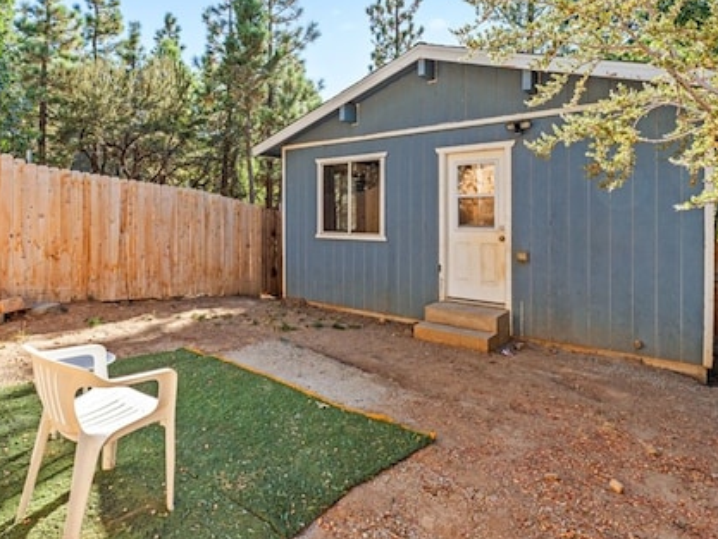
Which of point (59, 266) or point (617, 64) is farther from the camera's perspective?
point (59, 266)

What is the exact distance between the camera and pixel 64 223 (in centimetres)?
596

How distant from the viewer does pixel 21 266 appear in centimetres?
554

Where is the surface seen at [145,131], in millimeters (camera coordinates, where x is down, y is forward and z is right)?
(-3972, 12780, -6195)

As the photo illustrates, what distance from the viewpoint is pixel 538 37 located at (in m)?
2.80

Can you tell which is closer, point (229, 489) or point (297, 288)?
point (229, 489)

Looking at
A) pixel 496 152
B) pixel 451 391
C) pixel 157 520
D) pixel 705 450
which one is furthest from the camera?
pixel 496 152

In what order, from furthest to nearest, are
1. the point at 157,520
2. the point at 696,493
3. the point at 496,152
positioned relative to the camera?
the point at 496,152 → the point at 696,493 → the point at 157,520

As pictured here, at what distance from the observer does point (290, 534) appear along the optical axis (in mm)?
2166

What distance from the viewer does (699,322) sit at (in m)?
4.93

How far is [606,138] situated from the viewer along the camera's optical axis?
318 centimetres

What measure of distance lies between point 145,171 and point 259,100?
4.59 m

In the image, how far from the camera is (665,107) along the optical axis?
4793 millimetres

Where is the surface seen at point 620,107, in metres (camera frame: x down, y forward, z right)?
(-1.09, 3.31, 1.72)

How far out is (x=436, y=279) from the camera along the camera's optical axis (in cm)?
649

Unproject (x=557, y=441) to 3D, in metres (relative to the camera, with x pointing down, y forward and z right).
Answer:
(1.09, 3.29, 1.24)

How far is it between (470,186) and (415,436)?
3872 millimetres

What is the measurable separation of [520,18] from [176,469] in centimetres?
355

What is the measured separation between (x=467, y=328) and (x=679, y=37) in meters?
3.73

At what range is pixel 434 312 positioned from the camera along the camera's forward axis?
6090 millimetres

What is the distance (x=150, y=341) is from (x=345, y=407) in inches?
107

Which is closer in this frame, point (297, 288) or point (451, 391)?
point (451, 391)

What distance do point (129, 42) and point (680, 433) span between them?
17.8 metres
